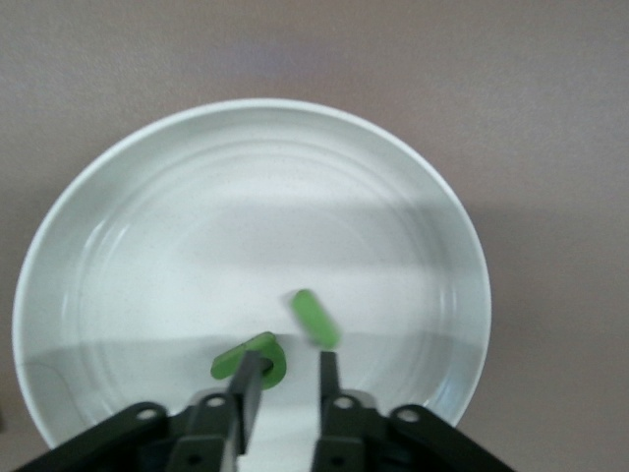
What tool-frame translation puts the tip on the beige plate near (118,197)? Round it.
Relative to the gripper's fingertips, the beige plate near (118,197) is positioned 7 centimetres to the left, 8 centimetres up and 0 centimetres forward.
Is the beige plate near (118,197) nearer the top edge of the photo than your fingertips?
Yes.
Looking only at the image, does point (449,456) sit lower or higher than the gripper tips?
In the image, point (449,456) appears lower than the gripper tips.
